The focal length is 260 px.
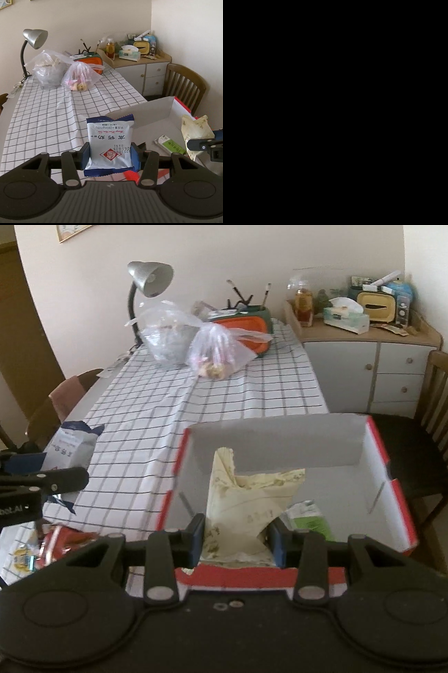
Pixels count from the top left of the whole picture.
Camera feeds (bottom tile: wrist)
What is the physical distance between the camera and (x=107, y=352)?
1176 mm

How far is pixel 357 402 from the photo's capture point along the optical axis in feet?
3.006

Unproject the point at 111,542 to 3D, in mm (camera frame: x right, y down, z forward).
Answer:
(-40, 32, 80)

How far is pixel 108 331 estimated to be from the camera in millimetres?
1098

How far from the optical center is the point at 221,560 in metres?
0.119

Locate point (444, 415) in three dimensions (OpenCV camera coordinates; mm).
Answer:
(827, -140, 698)

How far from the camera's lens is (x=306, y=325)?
837 millimetres

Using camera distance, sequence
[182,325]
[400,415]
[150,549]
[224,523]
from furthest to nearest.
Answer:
[400,415], [182,325], [224,523], [150,549]

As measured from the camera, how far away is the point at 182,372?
784 mm

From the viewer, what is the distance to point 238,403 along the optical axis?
1.946 feet

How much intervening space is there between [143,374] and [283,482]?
0.835 meters

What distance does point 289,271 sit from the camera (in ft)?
2.854

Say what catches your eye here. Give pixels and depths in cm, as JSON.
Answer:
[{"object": "cream snack bag", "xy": [246, 501], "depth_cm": 12.3}, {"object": "checked cloth", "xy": [160, 404], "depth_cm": 65.6}, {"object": "open red-edged cardboard box", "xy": [395, 497], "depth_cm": 23.7}, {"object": "desk lamp", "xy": [148, 280], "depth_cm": 69.2}, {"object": "orange container", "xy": [246, 323], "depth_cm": 66.3}]

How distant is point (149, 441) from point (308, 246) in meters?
0.994

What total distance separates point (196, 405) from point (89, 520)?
0.360 meters

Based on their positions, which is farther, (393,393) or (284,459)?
(393,393)

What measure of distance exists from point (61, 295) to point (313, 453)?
1376 mm
